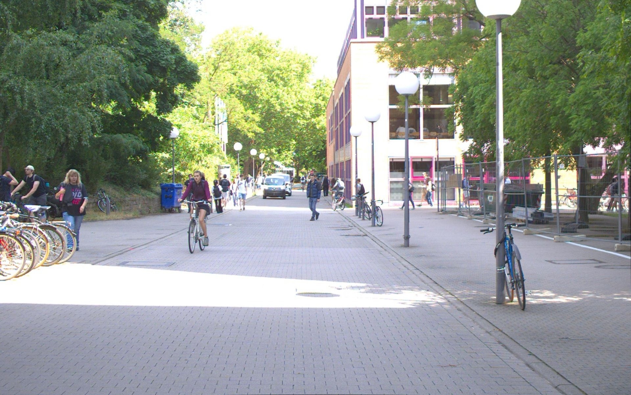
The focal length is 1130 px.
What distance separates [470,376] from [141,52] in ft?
118

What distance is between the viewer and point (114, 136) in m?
43.0

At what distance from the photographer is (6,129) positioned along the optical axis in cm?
3532

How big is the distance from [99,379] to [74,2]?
94.1ft

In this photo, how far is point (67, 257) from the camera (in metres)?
19.1

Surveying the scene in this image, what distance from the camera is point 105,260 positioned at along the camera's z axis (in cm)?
2085

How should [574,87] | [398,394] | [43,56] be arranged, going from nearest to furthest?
[398,394], [574,87], [43,56]

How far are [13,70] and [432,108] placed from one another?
32.4m

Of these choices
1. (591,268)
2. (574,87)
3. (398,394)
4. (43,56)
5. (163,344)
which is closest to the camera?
(398,394)

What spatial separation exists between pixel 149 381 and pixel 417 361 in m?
2.38

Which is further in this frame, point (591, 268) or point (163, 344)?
point (591, 268)

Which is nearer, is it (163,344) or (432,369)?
(432,369)

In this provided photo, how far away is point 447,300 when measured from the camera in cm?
1508

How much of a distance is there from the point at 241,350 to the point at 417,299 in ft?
16.0

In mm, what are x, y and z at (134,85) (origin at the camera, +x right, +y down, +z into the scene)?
(-7078, -4230, 44537)

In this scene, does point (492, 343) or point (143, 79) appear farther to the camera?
point (143, 79)

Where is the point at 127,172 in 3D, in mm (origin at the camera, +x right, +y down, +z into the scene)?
(-8020, -904, 48597)

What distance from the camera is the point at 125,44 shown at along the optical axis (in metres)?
42.2

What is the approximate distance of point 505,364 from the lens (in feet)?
31.9

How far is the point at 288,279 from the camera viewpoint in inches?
704

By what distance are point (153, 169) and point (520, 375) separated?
42.9m

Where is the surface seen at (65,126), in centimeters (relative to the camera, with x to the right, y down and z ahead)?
(-755, -201, 3430)

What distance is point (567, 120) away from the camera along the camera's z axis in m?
27.1
